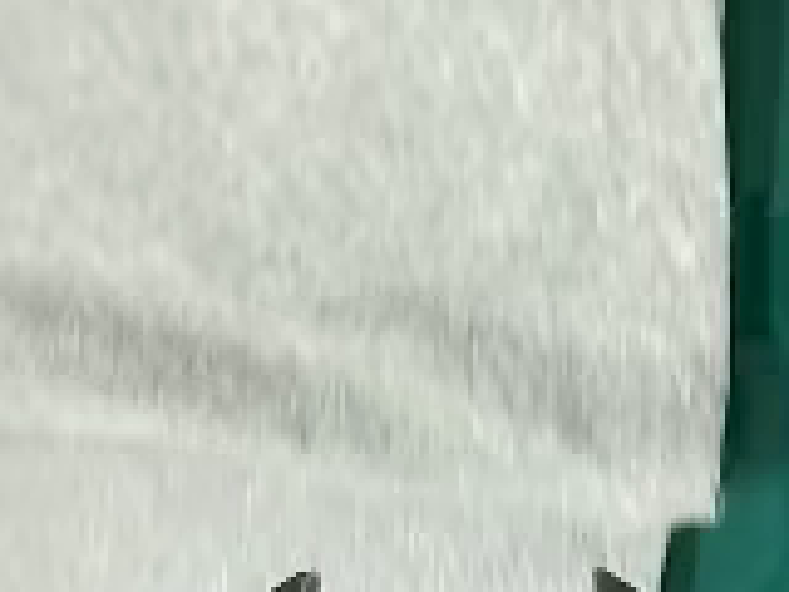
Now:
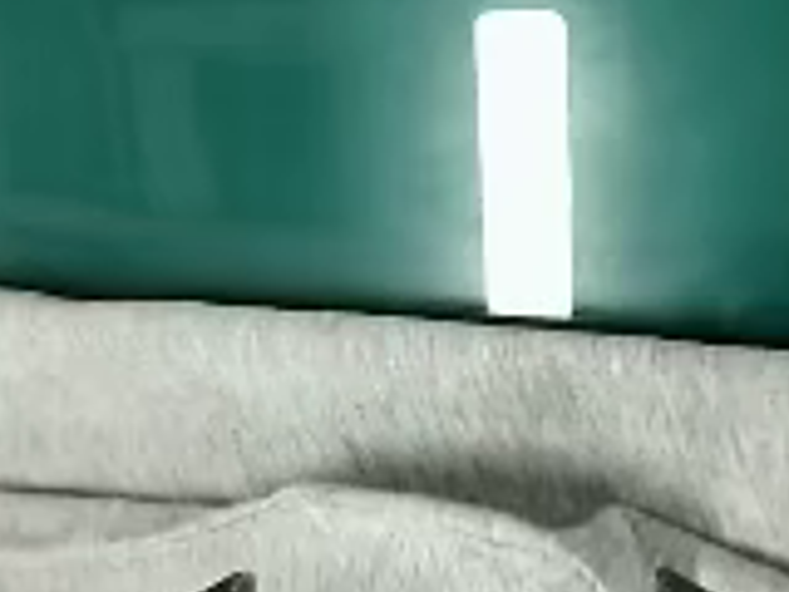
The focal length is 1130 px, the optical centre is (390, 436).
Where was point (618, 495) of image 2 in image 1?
moved
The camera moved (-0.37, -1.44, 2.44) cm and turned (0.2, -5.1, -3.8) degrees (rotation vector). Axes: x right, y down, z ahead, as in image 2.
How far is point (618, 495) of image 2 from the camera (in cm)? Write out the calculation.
Same point in image 1: it moved, so can't triangulate
Depth ≈ 23.7 cm
